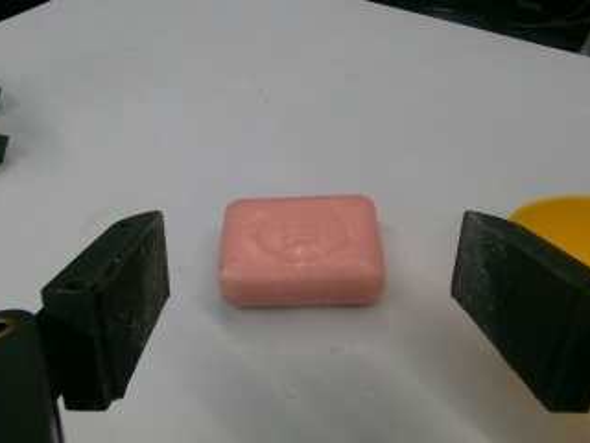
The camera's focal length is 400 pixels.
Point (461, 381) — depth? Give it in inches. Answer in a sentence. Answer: The camera is separated from point (461, 381) by 6.9 in.
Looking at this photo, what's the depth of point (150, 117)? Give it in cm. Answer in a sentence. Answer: The estimated depth of point (150, 117) from the camera is 30.0 cm.
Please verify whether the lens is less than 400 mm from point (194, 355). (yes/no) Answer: yes
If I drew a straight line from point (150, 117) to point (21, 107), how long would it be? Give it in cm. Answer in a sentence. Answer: The actual distance between point (150, 117) and point (21, 107) is close to 11.8 cm.
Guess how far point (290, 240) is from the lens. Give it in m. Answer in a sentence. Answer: The camera is separated from point (290, 240) by 0.188 m.
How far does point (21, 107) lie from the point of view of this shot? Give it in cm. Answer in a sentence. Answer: The depth of point (21, 107) is 31.8 cm.
